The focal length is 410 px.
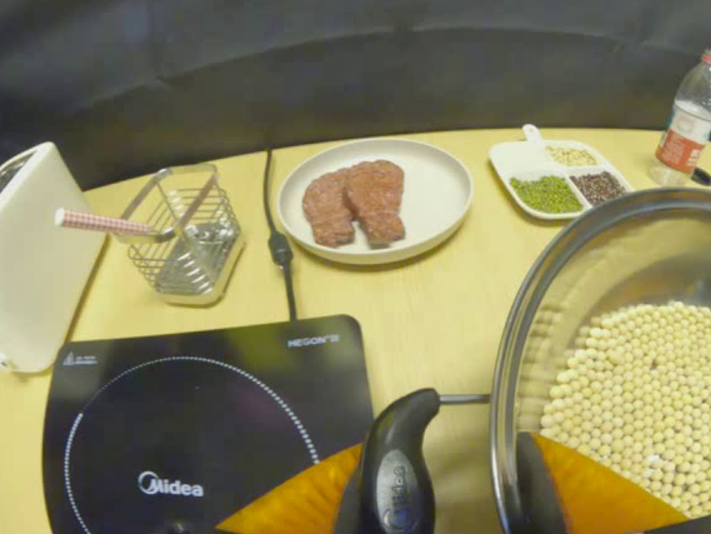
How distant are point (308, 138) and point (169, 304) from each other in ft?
1.088

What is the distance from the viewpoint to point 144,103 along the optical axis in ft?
1.562

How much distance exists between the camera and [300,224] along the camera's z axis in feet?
1.405

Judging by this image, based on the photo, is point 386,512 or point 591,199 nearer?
point 386,512

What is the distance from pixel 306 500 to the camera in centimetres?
9.5

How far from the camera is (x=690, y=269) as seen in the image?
0.173 metres

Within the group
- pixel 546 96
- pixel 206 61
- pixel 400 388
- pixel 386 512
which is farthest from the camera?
pixel 546 96

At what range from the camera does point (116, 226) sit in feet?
0.951

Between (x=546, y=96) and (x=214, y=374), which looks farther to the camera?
(x=546, y=96)

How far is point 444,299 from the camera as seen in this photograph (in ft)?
1.145

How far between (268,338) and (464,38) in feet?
1.522

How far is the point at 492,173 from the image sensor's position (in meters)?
0.472

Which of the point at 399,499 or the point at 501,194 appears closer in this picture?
the point at 399,499

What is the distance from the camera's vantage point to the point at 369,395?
240mm

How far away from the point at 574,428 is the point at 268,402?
0.184 m

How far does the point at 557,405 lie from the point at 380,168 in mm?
370

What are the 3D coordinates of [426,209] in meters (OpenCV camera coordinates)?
(0.076, -0.071, 0.425)

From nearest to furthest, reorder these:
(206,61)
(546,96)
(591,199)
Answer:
(591,199)
(206,61)
(546,96)

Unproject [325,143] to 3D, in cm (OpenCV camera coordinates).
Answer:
(-5.1, -20.6, 56.7)

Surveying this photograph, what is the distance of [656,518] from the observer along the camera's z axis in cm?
5.5

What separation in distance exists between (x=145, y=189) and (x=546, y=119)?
55.5cm

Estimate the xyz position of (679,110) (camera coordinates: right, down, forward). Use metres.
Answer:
(0.401, -0.238, 0.349)

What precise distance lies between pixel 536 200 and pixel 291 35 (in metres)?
0.382
